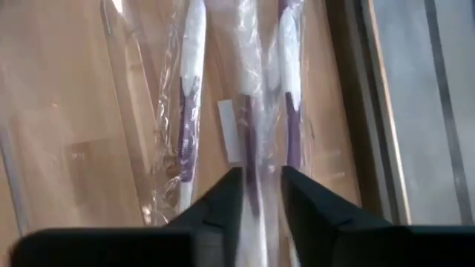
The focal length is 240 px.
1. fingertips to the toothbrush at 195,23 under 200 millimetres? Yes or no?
yes
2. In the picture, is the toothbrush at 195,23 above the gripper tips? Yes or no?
yes
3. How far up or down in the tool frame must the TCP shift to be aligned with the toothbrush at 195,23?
67 millimetres up
